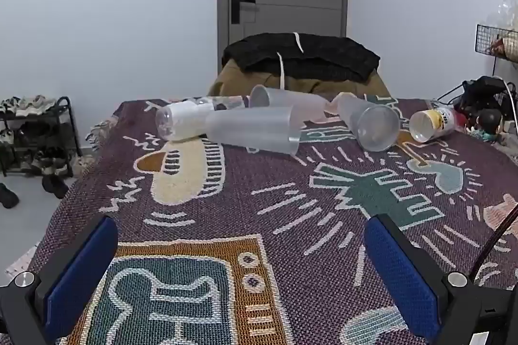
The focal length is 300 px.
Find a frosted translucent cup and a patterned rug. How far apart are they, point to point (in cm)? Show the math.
Frosted translucent cup: pixel (259, 127), depth ≈ 47.0 cm
Patterned rug: pixel (240, 294), depth ≈ 23.1 cm
Difference across the image ≈ 15.1 cm
Depth difference = 47.0 − 23.1 = 23.9 cm
Distance = √(difference across the image² + depth difference²) = √(15.1² + 23.9²) = 28.3 cm
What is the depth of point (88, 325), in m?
0.18
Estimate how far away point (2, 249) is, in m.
1.07
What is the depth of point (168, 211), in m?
0.34
